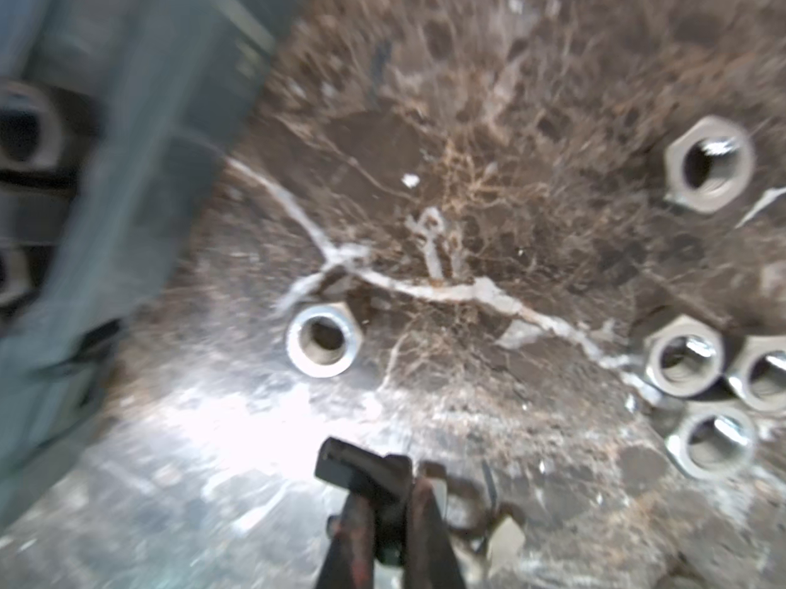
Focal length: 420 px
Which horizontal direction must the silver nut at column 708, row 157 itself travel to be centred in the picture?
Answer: left
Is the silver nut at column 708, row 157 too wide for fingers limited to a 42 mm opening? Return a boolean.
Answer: false
